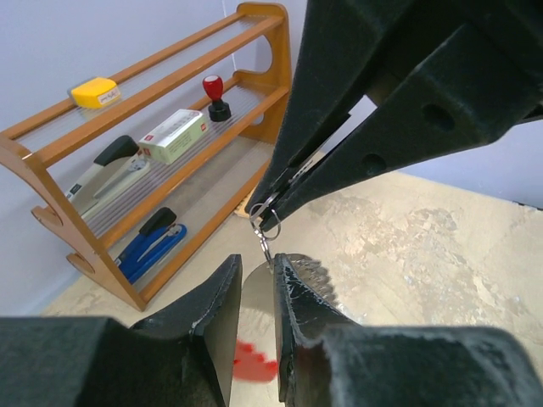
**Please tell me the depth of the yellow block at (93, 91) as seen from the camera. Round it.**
About 39 cm.

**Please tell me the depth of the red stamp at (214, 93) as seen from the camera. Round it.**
About 59 cm.

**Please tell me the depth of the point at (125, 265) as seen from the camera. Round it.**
About 54 cm.

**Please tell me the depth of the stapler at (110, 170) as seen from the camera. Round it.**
About 48 cm.

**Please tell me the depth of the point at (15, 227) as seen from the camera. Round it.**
About 50 cm.

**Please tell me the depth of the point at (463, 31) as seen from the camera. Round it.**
About 6 cm.

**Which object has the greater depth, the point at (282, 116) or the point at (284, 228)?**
Farther: the point at (282, 116)

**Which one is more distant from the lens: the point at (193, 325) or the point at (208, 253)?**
The point at (208, 253) is the farther one.

